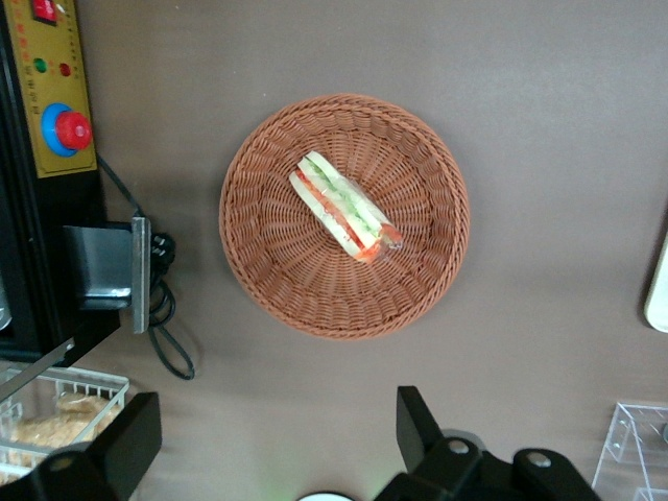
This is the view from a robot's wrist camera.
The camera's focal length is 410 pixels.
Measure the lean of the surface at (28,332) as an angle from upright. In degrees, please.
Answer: 83°
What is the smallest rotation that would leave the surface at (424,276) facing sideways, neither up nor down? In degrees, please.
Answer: 30°
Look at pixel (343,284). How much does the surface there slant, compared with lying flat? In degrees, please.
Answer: 1°
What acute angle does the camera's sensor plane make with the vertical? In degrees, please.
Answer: 72°
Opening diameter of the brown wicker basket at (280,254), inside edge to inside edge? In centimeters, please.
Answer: 27 cm
